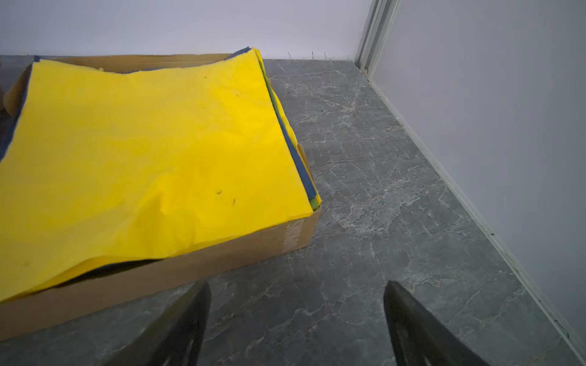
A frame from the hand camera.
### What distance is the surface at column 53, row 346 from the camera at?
The surface at column 53, row 346 sits about 122 millimetres away.

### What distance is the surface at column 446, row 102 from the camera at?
The surface at column 446, row 102 sits about 274 millimetres away.

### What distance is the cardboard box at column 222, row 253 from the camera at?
The cardboard box at column 222, row 253 sits about 126 millimetres away.

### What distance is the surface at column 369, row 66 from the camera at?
The surface at column 369, row 66 sits about 407 millimetres away.

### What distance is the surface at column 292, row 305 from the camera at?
The surface at column 292, row 305 sits about 146 millimetres away.

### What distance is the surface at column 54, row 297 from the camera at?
The surface at column 54, row 297 sits about 101 millimetres away.

